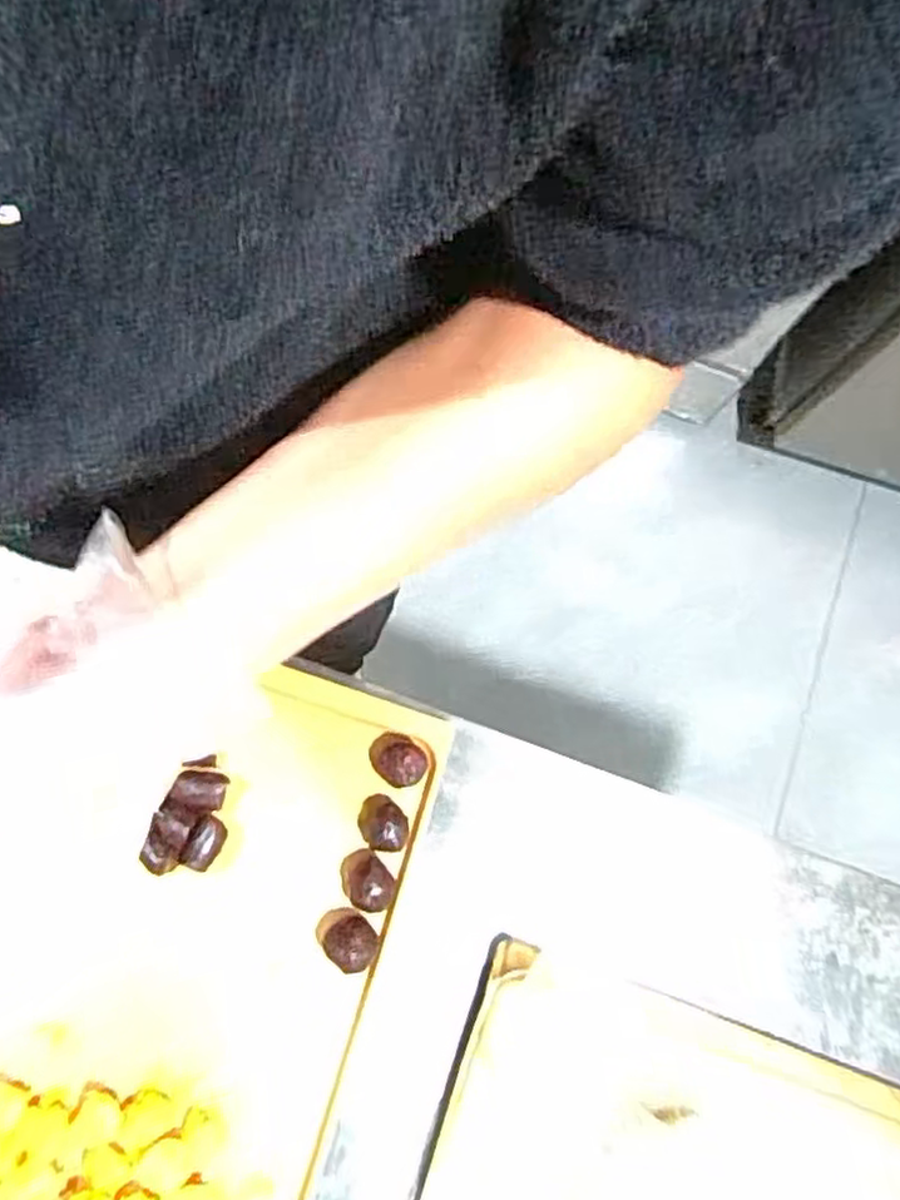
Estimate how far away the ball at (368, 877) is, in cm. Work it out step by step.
Endpoints: (368, 849), (368, 913)
Physical size ≈ 4.2 cm
Size in the image = 913 - 849 = 64 px
Focal length ≈ 850 px
Depth = focal length · physical size / size in the image = 850 · 4.2 / 64 = 55.8 cm
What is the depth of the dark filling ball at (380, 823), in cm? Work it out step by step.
Endpoints: (383, 794), (383, 852)
Physical size ≈ 3.9 cm
Size in the image = 852 - 794 = 58 px
Depth = focal length · physical size / size in the image = 850 · 3.9 / 58 = 57.2 cm
